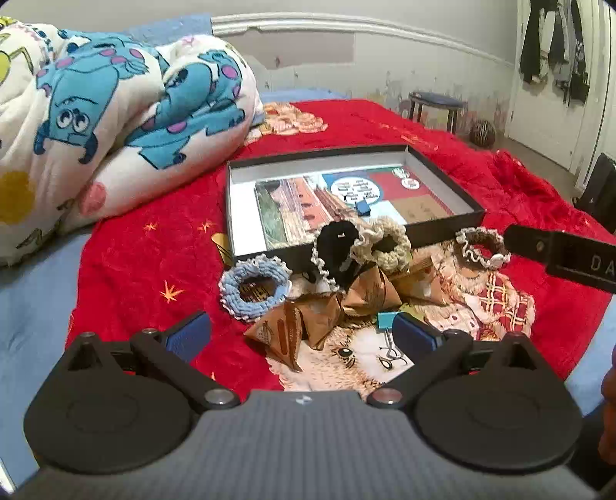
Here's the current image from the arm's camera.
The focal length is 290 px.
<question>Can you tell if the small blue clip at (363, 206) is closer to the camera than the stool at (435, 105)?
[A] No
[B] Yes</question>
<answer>B</answer>
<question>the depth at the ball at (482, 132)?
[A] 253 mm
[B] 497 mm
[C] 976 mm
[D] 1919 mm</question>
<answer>D</answer>
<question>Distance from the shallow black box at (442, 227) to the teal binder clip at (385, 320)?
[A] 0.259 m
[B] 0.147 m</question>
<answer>B</answer>
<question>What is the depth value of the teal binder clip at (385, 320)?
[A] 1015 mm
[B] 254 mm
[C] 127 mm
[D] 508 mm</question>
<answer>B</answer>
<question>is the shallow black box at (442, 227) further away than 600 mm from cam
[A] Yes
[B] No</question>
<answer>B</answer>
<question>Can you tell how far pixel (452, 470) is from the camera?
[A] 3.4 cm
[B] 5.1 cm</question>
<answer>A</answer>
